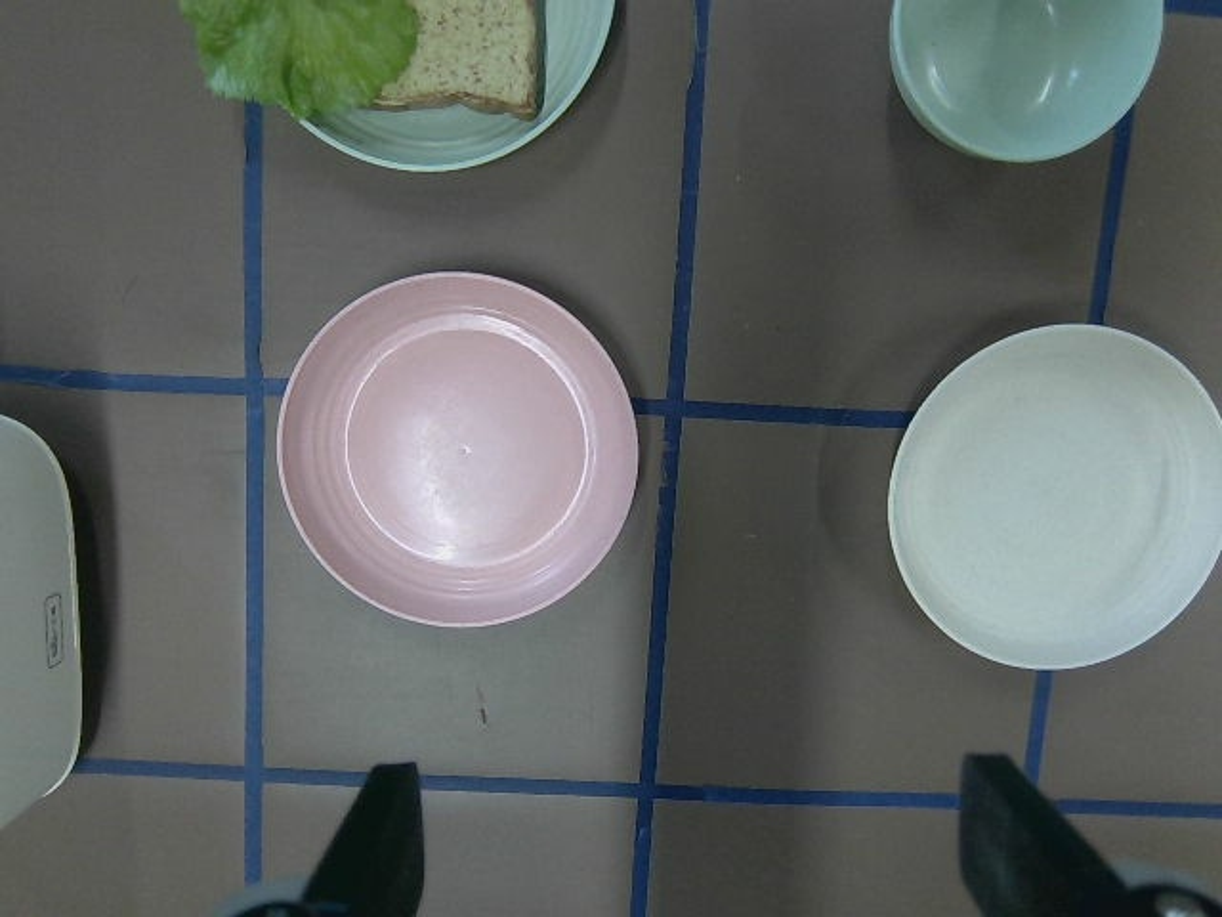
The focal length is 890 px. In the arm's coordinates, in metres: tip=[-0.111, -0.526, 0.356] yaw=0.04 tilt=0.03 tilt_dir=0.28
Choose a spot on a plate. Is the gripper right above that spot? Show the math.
Plate: pixel (1054, 507)
Going straight down, the gripper lands at: (622, 497)
Gap right in the picture ≈ 0.258 m
Gap up in the picture ≈ -0.012 m
Picture right, in the arm's axes = (cos(yaw), sin(yaw)) = (cos(0.04), sin(0.04)) = (0.999, 0.040)
Picture up, in the arm's axes = (-sin(yaw), cos(yaw)) = (-0.040, 0.999)
Move = gap right × picture right + gap up × picture up = 0.258 × (0.999, 0.040) + (-0.012) × (-0.040, 0.999) = (0.258, -0.002) m
Target = tip + move = (-0.111, -0.526) + (0.258, -0.002) = (0.147, -0.528) m
Distance to move = √(0.258² + (-0.002)²) = 0.258 m
Lined up (within 0.02 m)? 0.258 ≥ 0.02, so no
